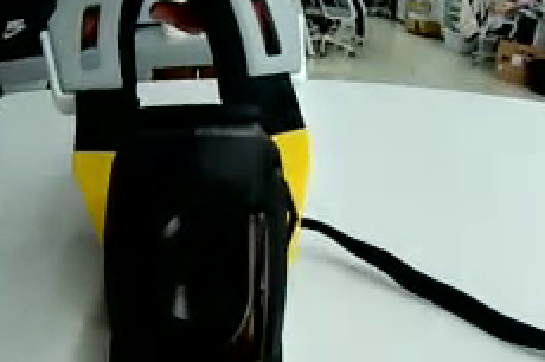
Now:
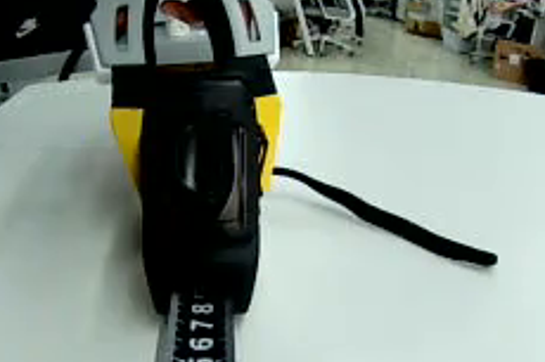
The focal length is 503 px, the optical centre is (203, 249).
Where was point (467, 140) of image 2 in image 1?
[505, 165]
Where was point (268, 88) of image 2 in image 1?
[293, 121]
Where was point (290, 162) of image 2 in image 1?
[308, 196]
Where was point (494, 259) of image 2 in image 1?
out of view
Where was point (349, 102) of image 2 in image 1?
[369, 117]
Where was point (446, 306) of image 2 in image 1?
out of view
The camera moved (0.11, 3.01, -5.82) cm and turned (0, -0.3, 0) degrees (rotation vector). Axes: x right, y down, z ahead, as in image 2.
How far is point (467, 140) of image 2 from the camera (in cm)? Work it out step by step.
Same point in image 1: (505, 165)
Lens distortion: too large to triangulate
Estimated depth ≈ 37.9 cm
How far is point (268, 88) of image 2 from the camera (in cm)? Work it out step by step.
Same point in image 1: (293, 121)
Lens distortion: too large to triangulate
Estimated depth ≈ 23.9 cm
